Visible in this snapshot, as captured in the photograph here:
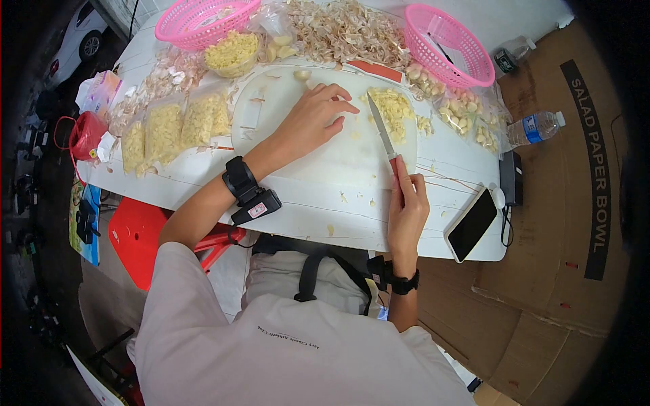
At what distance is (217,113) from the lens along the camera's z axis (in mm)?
288

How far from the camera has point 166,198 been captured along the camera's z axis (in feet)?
0.967

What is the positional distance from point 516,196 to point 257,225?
1.811 feet

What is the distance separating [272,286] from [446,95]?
53.4 cm

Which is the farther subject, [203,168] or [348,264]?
[348,264]

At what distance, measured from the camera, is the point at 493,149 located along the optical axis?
0.352 metres

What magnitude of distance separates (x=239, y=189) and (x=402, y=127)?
278 mm

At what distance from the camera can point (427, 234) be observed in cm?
33.6

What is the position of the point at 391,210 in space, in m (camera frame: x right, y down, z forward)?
(0.109, 0.012, 0.303)

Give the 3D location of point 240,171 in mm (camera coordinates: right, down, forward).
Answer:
(-97, -39, 240)

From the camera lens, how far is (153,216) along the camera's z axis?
481 mm

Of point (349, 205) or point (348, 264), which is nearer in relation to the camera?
point (349, 205)

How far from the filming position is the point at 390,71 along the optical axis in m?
0.327

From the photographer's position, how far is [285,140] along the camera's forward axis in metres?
0.254

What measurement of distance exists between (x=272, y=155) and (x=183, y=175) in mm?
175

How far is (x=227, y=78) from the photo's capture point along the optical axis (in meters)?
0.304

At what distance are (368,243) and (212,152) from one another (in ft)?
0.970

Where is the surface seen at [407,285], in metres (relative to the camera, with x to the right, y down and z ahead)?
(0.147, 0.138, 0.306)

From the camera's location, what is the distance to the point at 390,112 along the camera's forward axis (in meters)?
0.321

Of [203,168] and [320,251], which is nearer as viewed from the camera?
[203,168]

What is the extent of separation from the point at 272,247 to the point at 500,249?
1.832 ft
